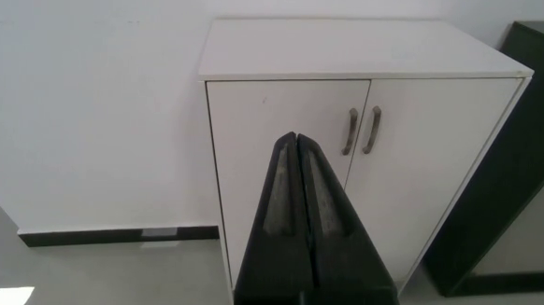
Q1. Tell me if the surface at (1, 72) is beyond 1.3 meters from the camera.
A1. Nope.

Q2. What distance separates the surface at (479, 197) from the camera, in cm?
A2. 71.6 centimeters.

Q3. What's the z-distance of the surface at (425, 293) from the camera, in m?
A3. 0.872 meters.

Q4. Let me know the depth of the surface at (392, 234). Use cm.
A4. 66.2 centimeters.

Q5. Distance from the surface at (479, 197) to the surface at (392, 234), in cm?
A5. 24.9 centimeters.

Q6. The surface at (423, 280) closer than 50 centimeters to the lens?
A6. Nope.

